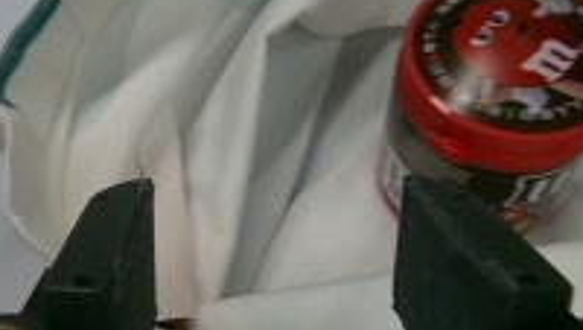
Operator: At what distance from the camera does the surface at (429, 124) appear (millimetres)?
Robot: 190 millimeters.
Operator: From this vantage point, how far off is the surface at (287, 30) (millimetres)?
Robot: 222 millimeters.
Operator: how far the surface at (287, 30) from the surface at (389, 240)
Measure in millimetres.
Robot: 85 millimeters.
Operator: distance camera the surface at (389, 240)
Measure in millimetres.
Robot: 240 millimeters.
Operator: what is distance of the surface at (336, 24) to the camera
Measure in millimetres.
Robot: 253 millimeters.
